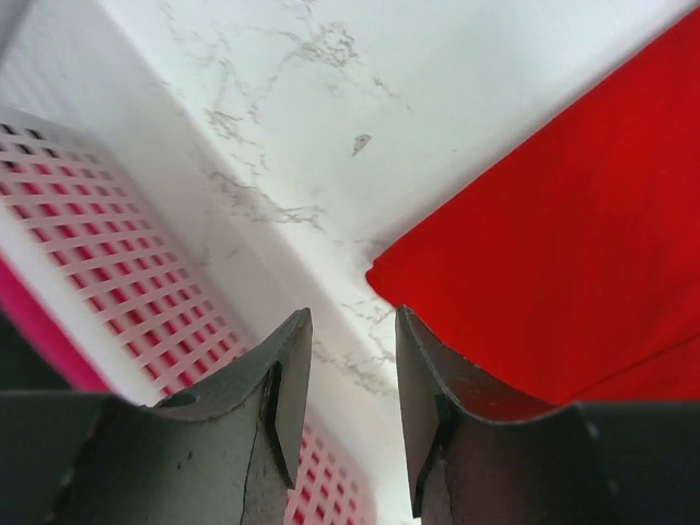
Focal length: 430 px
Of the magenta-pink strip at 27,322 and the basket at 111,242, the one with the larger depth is the basket.
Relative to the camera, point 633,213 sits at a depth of 6.8 inches.
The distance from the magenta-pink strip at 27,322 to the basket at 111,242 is 2.1 inches.
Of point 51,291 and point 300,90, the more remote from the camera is point 300,90.
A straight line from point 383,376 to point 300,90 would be 5.9 inches long.
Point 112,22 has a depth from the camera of 8.5 inches.
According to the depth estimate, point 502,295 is 7.8 inches from the camera.
